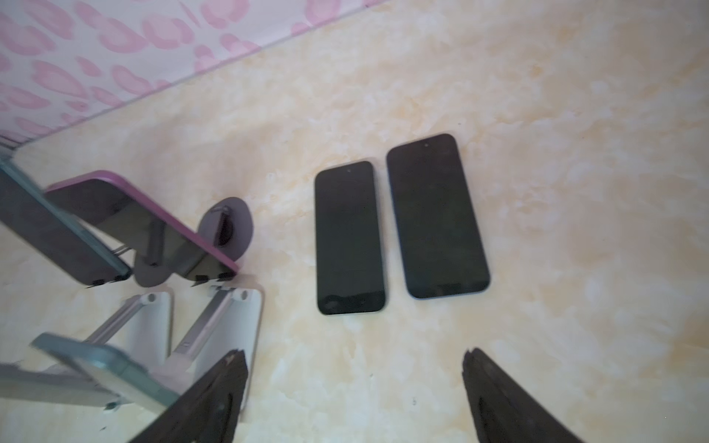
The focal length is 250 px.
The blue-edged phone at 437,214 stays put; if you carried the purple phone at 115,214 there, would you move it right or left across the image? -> right
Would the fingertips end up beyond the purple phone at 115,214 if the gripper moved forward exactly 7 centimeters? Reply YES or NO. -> NO
